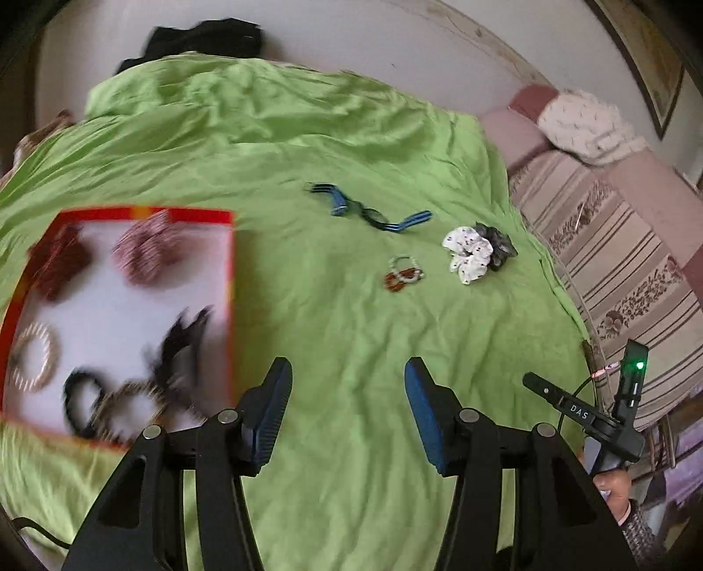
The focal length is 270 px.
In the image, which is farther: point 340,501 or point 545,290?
point 545,290

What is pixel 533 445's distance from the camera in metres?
0.055

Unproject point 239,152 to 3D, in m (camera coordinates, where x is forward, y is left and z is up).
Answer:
(0.421, 0.204, 0.262)

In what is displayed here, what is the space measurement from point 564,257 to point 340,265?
0.569m

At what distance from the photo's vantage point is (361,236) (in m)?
0.385

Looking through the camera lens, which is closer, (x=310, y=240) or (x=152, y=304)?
(x=152, y=304)

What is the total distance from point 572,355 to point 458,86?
898 mm

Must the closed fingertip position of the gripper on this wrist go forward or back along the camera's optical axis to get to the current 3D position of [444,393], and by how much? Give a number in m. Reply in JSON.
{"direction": "back", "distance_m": 0.043}

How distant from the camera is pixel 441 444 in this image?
6.6cm

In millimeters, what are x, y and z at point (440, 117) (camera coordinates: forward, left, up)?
(555, -232, 450)

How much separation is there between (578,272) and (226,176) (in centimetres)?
74.9

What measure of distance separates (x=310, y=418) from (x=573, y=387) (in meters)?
0.425

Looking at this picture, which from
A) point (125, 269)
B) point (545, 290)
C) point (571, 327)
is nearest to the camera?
point (125, 269)

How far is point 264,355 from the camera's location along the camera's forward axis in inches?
8.85

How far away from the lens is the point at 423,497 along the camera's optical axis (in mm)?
176

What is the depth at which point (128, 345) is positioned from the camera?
6.67 inches

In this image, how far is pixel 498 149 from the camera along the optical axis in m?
0.655

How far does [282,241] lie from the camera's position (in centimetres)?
32.1

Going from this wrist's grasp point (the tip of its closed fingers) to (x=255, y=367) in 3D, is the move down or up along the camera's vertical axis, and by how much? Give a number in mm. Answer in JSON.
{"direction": "down", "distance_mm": 29}

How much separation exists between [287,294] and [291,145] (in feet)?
1.124

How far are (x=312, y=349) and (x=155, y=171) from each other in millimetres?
387

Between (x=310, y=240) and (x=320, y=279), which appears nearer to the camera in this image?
(x=320, y=279)

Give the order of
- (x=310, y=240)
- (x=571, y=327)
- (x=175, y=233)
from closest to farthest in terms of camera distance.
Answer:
1. (x=175, y=233)
2. (x=310, y=240)
3. (x=571, y=327)

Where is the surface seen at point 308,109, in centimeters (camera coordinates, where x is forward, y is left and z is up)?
(45.3, 8.4, 37.4)

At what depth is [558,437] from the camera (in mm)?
55

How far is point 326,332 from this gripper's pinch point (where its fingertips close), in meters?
0.136

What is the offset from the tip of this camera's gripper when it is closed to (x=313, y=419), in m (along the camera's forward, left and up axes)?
(0.070, 0.029, -0.067)
